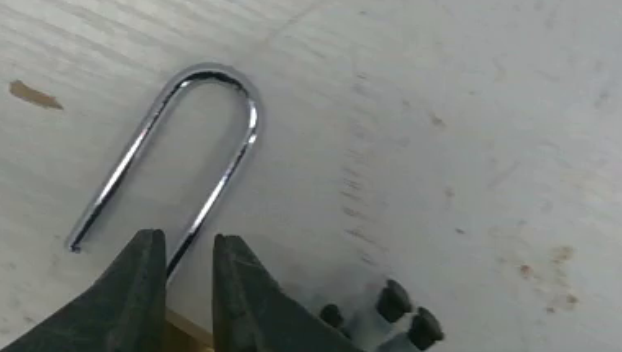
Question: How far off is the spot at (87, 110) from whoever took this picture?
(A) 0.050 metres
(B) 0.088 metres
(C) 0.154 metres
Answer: (C)

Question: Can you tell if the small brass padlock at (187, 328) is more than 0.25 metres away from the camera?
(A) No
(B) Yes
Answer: (A)

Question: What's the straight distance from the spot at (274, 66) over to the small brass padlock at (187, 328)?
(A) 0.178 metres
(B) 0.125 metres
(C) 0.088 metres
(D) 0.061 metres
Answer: (D)

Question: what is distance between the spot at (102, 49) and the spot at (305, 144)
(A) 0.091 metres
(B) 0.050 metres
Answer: (B)

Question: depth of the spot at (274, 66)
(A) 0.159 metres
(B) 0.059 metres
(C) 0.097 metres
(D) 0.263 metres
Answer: (A)

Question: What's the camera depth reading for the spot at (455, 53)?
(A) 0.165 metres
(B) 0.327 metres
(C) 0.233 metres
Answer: (A)

